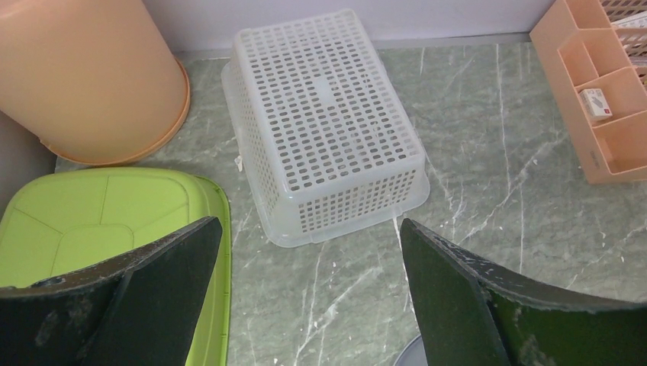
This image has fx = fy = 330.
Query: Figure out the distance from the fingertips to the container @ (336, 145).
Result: 0.283 metres
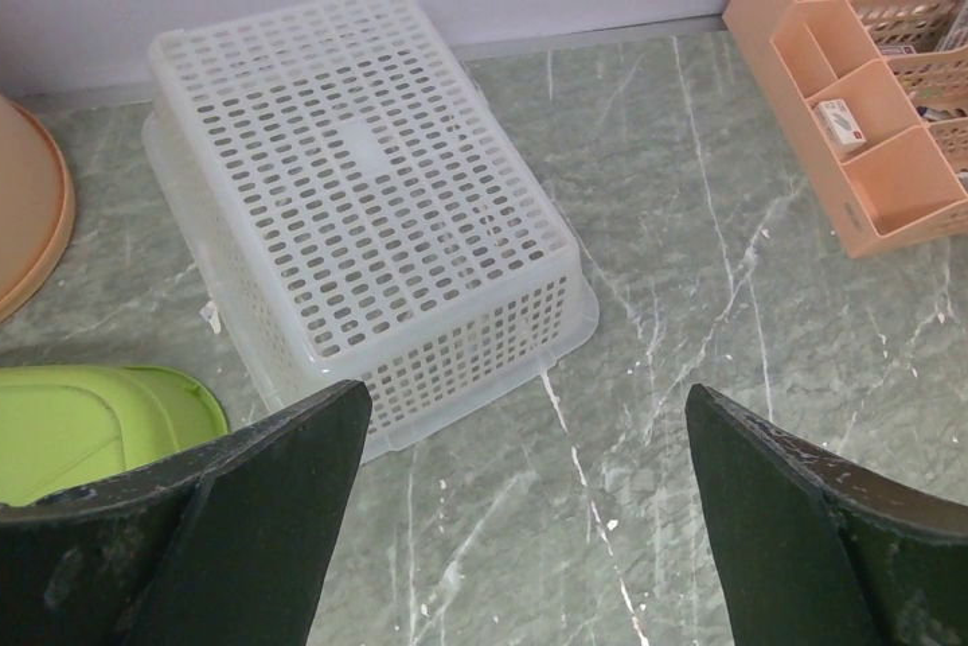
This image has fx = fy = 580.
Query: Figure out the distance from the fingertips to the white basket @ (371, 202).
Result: 0.272 metres
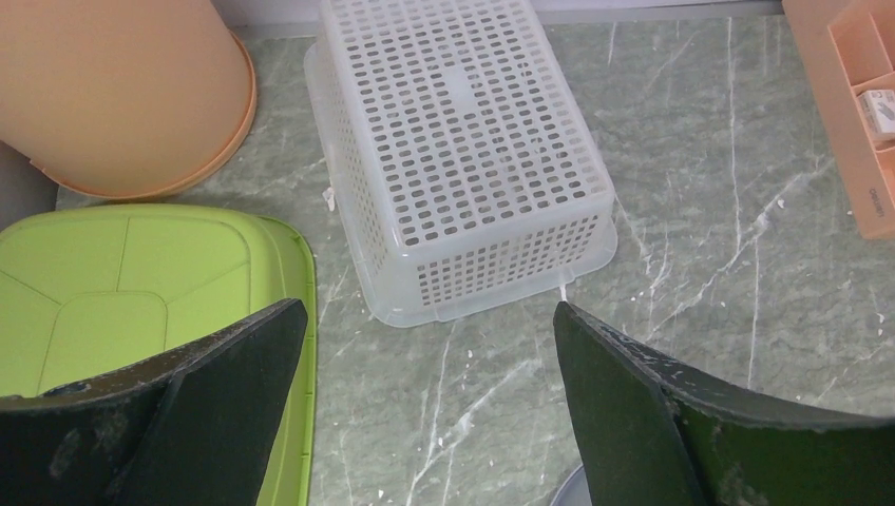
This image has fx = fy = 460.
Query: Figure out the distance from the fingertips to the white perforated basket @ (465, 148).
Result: 0.259 metres
